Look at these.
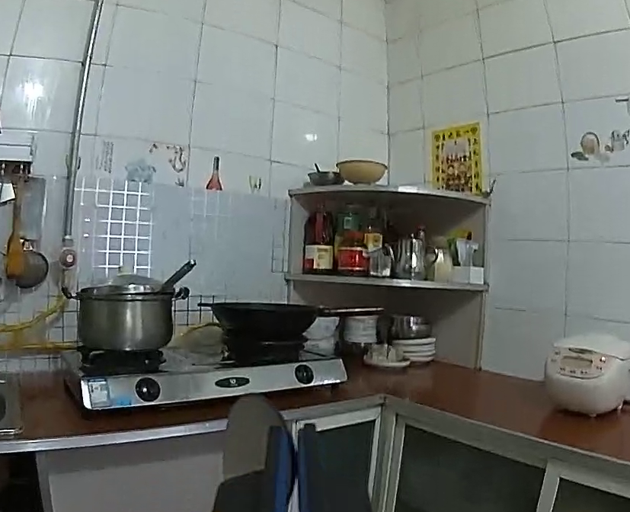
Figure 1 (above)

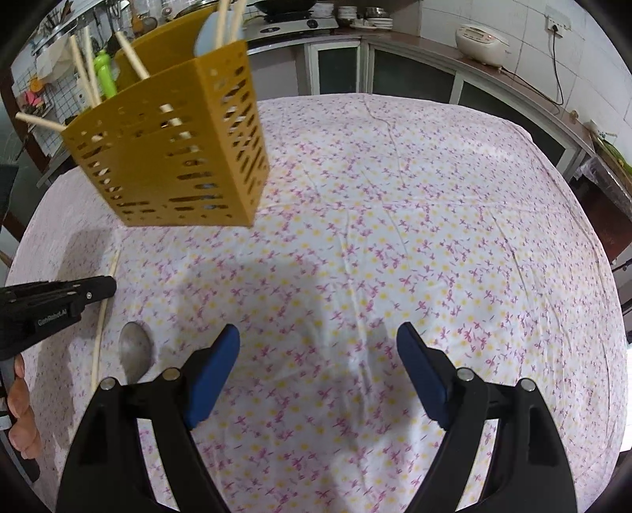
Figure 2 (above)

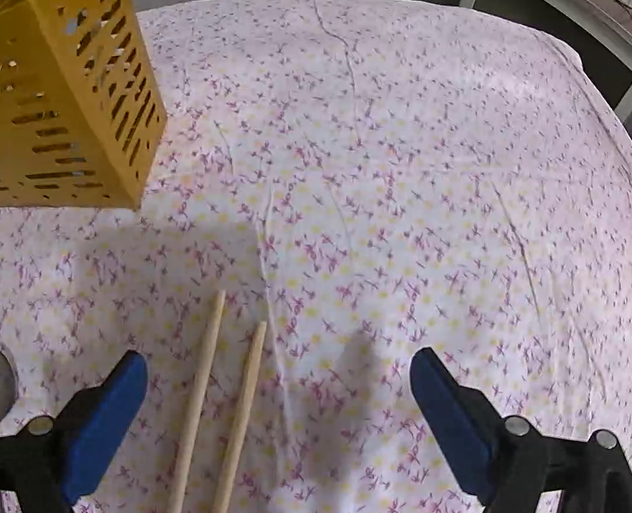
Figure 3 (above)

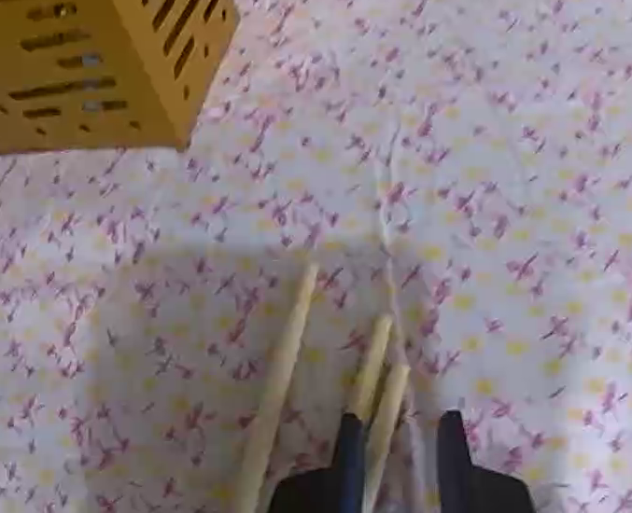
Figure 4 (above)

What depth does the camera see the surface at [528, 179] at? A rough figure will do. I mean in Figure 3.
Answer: 0.2 m
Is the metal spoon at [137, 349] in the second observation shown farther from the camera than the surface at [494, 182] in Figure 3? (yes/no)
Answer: No
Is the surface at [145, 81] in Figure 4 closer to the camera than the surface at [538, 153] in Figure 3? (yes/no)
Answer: Yes
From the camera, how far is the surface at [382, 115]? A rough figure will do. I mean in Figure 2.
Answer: 0.3 m
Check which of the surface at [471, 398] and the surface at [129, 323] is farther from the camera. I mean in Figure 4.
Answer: The surface at [129, 323]
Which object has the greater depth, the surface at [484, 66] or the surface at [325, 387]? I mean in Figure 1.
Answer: The surface at [484, 66]
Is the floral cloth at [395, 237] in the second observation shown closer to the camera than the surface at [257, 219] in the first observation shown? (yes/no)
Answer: Yes
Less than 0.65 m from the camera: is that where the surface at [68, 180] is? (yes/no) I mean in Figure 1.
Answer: No
